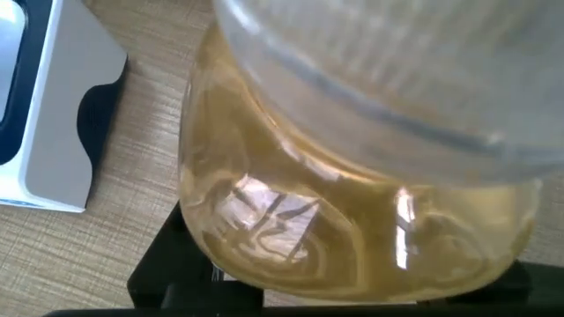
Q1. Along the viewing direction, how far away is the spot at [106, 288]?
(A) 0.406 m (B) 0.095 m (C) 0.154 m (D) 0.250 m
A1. C

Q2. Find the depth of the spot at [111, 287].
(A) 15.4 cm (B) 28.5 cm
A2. A

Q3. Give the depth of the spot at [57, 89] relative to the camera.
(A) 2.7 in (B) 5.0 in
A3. B

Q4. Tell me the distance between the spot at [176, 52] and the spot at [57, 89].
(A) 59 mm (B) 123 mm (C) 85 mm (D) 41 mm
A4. C

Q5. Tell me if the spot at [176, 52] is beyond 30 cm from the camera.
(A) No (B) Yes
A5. A

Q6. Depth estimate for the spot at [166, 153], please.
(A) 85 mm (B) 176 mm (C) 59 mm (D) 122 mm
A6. B

